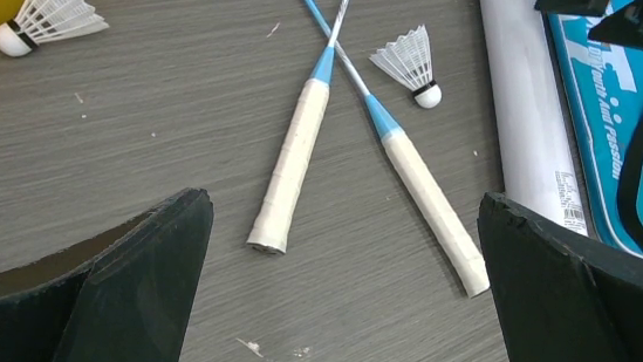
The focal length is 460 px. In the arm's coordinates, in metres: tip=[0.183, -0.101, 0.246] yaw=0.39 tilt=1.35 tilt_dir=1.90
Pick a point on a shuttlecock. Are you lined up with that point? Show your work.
Shuttlecock: pixel (54, 12)
Where the gripper would land, going straight down: (259, 301)
Offset right in the image ~ -0.183 m
Offset up in the image ~ 0.202 m
Image right, in the arm's axes = (cos(yaw), sin(yaw)) = (cos(0.39), sin(0.39)) = (0.925, 0.380)
Image up, in the arm's axes = (-sin(yaw), cos(yaw)) = (-0.380, 0.925)
Move = offset right * image right + offset up * image up = -0.183 * (0.925, 0.380) + 0.202 * (-0.380, 0.925) = (-0.246, 0.117) m
Target = tip + move = (0.183, -0.101) + (-0.246, 0.117) = (-0.063, 0.016) m
Length of the move = sqrt((-0.246)**2 + 0.117**2) = 0.272 m
Lined up (within 0.02 m)? 0.272 >= 0.02, so no
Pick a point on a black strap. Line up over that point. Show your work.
Black strap: pixel (629, 182)
Where the gripper would land, going straight down: (259, 301)
Offset right in the image ~ 0.374 m
Offset up in the image ~ 0.131 m
Image right, in the arm's axes = (cos(yaw), sin(yaw)) = (cos(0.39), sin(0.39)) = (0.925, 0.380)
Image up, in the arm's axes = (-sin(yaw), cos(yaw)) = (-0.380, 0.925)
Move = offset right * image right + offset up * image up = 0.374 * (0.925, 0.380) + 0.131 * (-0.380, 0.925) = (0.296, 0.263) m
Target = tip + move = (0.183, -0.101) + (0.296, 0.263) = (0.479, 0.162) m
Length of the move = sqrt(0.296**2 + 0.263**2) = 0.396 m
Lined up before the move (within 0.02 m)? 0.396 >= 0.02, so no
